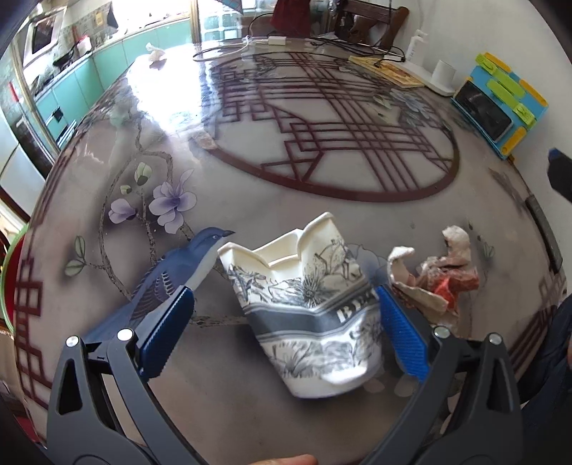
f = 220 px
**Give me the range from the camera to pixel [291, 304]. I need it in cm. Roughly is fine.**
10

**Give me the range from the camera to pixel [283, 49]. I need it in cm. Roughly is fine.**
39

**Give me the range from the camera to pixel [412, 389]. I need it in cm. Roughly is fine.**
10

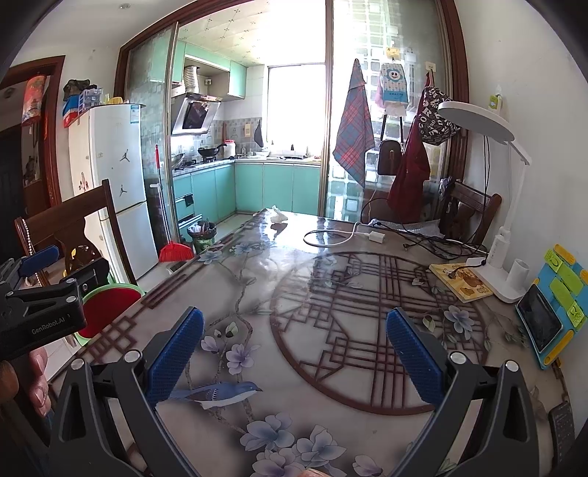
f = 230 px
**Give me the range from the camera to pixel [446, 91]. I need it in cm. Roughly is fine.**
77

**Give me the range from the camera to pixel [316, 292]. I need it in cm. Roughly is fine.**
42

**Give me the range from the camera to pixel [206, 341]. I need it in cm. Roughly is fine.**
30

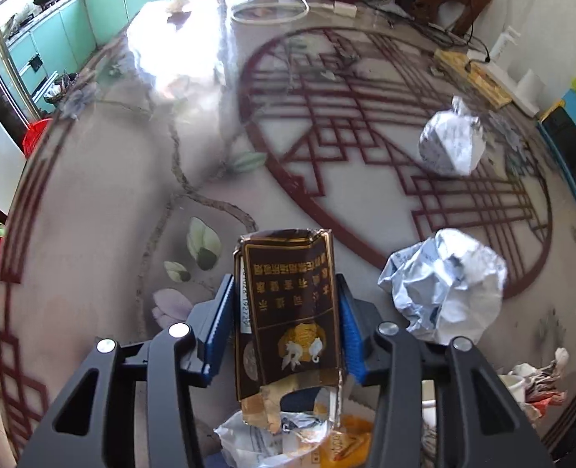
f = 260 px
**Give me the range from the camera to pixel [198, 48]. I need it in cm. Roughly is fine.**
24

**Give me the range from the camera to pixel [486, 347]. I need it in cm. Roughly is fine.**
13

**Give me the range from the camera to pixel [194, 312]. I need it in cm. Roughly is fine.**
9

